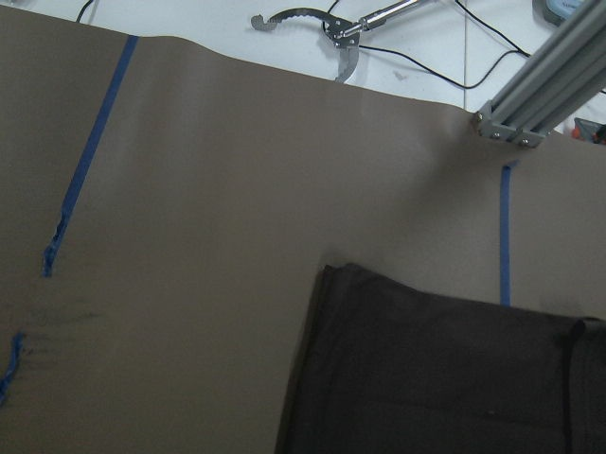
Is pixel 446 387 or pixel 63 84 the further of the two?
pixel 63 84

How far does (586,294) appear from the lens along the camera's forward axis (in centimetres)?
42.4

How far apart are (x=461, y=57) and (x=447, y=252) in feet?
1.226

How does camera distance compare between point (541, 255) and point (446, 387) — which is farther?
point (541, 255)

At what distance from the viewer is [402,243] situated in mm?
412

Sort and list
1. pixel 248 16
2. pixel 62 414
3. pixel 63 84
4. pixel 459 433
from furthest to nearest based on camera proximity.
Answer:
pixel 248 16, pixel 63 84, pixel 459 433, pixel 62 414

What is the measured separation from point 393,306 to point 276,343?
0.107 metres

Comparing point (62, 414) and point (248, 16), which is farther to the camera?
point (248, 16)

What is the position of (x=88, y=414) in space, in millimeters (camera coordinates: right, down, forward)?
(-158, 136, 323)

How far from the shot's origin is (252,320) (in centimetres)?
36.6

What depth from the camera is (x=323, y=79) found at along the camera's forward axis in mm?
462

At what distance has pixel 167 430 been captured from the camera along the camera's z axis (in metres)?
0.328

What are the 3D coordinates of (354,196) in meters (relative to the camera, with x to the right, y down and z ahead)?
(0.049, -0.032, 0.421)

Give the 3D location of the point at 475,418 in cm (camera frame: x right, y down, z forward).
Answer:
(14.3, 15.7, 36.5)

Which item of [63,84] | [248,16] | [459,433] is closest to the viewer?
[459,433]

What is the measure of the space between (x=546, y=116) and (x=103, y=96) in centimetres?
42.4

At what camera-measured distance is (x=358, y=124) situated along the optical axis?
0.450 meters

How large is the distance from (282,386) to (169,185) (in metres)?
0.199

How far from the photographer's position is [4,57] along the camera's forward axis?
0.412m

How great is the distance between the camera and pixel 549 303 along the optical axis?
41.5 centimetres

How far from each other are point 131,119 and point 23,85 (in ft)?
0.339

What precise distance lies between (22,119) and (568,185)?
0.541m

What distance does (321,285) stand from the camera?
0.385m
